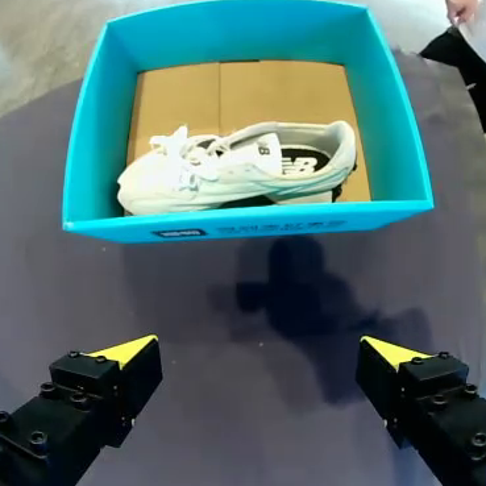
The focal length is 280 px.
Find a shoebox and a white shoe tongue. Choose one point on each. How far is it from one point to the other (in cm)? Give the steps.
Shoebox: at (217, 67), depth ≈ 38.4 cm
White shoe tongue: at (261, 153), depth ≈ 27.8 cm
Gap in the image plane ≈ 20.3 cm
Depth gap = 38.4 - 27.8 = 10.6 cm
Total distance = √(gap in the image plane² + depth gap²) = √(20.3² + 10.6²) = 22.9 cm
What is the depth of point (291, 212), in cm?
23.1
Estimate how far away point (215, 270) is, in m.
0.362
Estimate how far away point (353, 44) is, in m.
0.330
